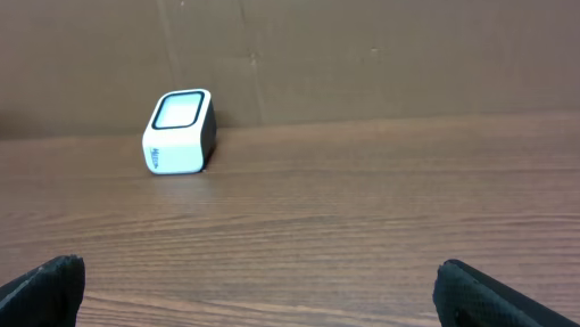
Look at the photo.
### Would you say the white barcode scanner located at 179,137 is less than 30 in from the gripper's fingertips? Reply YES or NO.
YES

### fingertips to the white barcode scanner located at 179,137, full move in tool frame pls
left 4.6 in, down 5.4 in, forward 15.7 in

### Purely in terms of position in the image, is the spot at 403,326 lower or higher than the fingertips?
lower

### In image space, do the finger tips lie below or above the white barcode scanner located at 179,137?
below

